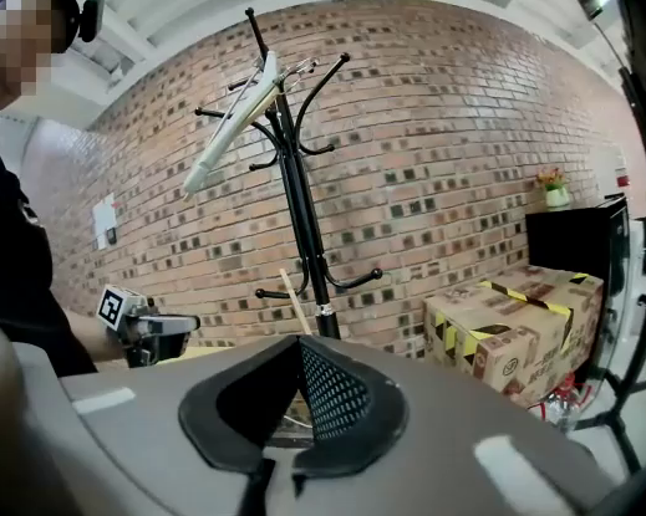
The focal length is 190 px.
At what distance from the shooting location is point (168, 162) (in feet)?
2.16

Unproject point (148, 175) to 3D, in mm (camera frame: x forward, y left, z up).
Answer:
(670, 883, 413)

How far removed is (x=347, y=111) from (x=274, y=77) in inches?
19.29

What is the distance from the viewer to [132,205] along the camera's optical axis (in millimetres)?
694

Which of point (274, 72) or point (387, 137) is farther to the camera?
point (387, 137)

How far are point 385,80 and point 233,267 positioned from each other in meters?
1.03

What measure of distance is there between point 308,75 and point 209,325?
1208 millimetres

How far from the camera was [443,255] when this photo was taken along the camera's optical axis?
683 mm

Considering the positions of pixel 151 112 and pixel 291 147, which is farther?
pixel 151 112

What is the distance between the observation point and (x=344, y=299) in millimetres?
716

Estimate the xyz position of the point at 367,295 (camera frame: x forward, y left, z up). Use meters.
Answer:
(0.711, -0.171, -0.142)

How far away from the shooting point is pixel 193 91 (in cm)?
60.3

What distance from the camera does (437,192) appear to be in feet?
2.14

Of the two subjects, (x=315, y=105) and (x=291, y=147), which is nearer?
(x=291, y=147)

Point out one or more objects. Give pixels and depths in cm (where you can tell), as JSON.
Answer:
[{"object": "hanger", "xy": [228, 124]}, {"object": "coat rack", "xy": [298, 216], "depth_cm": 40.0}]

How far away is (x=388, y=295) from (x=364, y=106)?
2.452 feet

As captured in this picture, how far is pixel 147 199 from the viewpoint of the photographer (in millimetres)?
687

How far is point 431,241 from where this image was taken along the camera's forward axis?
2.222 ft
